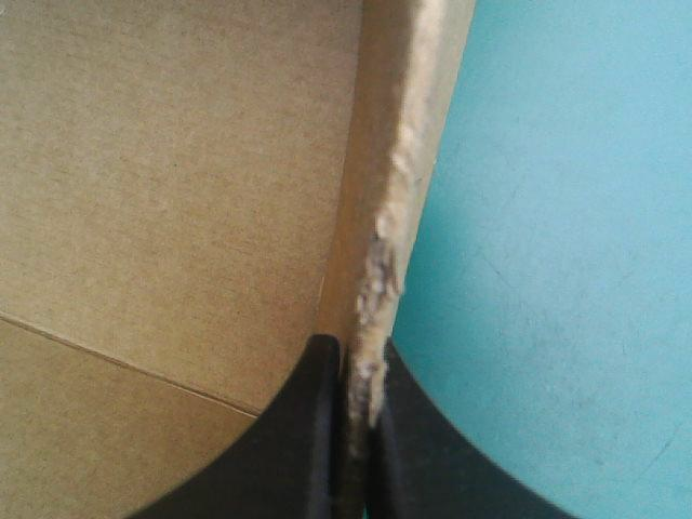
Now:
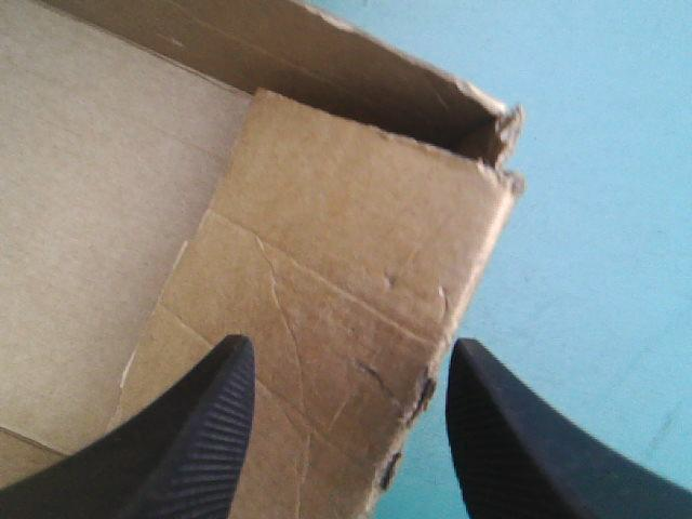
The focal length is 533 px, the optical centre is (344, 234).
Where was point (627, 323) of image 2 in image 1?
out of view
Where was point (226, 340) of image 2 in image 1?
on the gripper
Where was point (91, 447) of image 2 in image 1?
on the gripper
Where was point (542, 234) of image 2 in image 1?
[660, 268]
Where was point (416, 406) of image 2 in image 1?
moved
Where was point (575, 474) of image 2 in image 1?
on the gripper
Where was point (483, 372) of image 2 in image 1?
on the gripper
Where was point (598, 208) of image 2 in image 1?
out of view
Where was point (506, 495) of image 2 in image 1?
on the gripper
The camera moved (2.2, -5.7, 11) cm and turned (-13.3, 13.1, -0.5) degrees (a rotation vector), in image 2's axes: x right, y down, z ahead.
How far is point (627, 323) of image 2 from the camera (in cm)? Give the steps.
In image 1: out of view, so can't triangulate
Estimated depth ~ 24.5 cm
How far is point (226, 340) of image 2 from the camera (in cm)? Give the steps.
In image 1: it moves with the camera, so can't triangulate
Estimated depth ~ 11.3 cm
